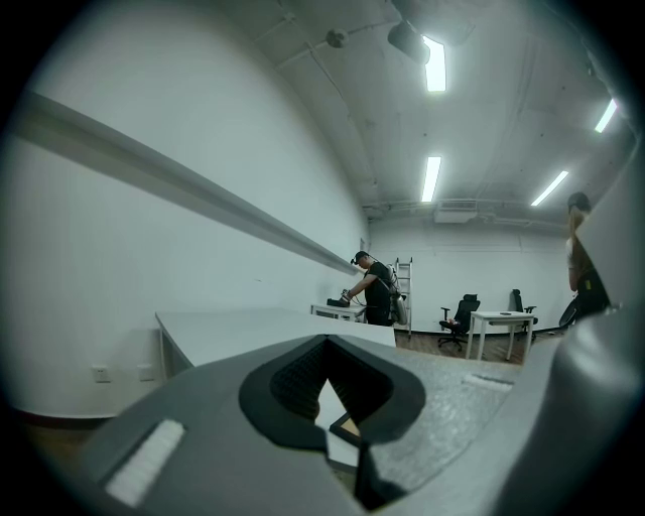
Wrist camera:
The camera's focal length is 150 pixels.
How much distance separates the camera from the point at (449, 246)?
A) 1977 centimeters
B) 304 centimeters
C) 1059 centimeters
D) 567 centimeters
B

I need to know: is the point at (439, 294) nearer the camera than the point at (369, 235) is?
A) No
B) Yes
B

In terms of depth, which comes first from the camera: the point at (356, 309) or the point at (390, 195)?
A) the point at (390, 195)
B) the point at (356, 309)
B

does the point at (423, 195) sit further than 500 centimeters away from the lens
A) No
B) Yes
A

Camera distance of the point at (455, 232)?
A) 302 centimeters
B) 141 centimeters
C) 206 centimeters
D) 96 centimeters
A

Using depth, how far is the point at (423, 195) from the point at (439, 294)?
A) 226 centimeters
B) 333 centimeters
A

